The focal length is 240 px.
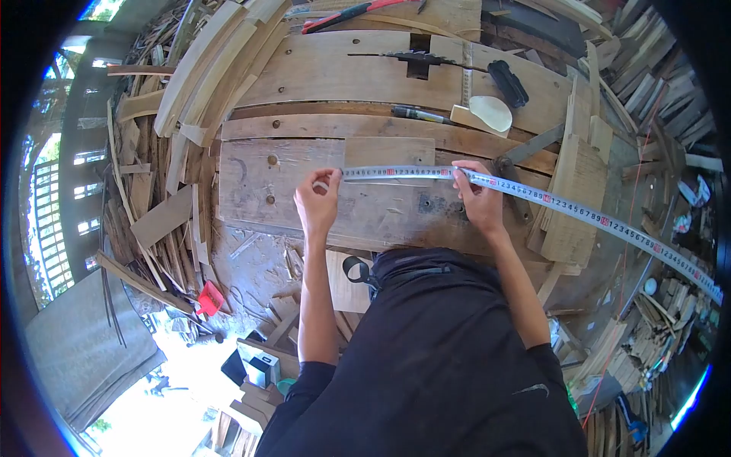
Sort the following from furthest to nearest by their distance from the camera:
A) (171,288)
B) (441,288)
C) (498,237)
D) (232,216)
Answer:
(171,288)
(232,216)
(498,237)
(441,288)

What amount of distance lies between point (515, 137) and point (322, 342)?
57.5 centimetres

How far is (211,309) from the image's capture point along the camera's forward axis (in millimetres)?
1720

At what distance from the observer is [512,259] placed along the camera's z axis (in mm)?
356

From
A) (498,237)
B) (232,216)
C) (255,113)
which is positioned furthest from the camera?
(232,216)

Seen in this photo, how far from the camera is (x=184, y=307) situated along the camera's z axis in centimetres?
175.3

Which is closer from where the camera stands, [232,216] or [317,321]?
[317,321]

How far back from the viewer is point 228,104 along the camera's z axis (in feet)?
1.427

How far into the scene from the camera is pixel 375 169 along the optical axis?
1.393 feet

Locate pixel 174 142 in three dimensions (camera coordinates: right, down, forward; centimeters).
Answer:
(-145.0, -65.8, 117.0)

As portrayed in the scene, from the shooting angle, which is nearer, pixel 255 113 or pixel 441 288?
pixel 441 288

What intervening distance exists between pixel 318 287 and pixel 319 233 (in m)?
0.092

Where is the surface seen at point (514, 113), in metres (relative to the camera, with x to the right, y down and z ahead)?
(0.302, -0.254, 0.385)

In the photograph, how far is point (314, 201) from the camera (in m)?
0.388

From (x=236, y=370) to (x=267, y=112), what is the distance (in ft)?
4.763

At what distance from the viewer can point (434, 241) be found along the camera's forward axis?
48.4 centimetres

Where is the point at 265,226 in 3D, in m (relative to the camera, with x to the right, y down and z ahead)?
(-0.268, -0.014, 0.546)

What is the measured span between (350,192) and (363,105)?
0.630 feet

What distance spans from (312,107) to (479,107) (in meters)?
0.359

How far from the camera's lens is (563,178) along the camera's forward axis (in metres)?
0.354

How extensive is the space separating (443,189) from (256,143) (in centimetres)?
44.2

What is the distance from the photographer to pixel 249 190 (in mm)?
515
